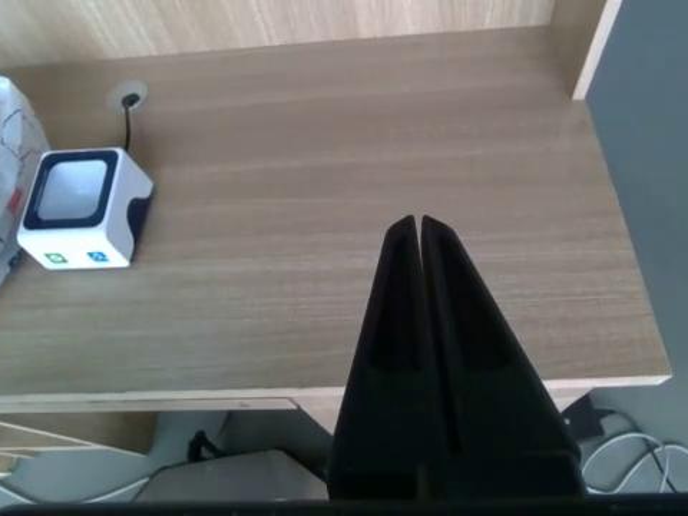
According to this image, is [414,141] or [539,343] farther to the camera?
[414,141]

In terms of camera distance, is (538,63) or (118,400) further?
(538,63)

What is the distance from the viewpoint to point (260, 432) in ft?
3.47

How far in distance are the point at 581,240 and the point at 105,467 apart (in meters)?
1.09

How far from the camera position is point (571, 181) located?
19.12 inches

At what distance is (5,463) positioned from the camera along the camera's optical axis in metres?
1.10

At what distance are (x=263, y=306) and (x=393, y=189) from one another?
0.18 metres

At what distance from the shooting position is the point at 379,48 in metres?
0.61

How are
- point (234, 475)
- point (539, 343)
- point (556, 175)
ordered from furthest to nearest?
point (234, 475) > point (556, 175) > point (539, 343)

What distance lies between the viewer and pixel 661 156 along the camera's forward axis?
1.34 meters

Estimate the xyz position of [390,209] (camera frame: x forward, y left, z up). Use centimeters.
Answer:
(49.1, -5.0, 5.1)

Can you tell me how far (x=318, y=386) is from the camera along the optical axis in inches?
16.24

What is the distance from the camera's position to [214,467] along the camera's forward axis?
103.7 centimetres

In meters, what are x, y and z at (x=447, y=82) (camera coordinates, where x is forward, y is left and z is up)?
(0.570, -0.130, 0.218)

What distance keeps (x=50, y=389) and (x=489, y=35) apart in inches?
25.12

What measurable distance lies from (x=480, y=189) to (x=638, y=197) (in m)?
1.06

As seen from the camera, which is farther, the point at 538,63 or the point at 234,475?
the point at 234,475

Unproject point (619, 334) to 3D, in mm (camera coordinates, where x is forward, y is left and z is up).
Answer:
(404, -250, -69)

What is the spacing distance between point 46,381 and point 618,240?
22.10 inches

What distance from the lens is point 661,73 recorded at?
1.49 meters

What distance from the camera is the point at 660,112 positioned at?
1.41 m

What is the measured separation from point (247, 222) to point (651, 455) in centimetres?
102.9

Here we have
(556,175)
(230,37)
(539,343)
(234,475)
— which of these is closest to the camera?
(539,343)
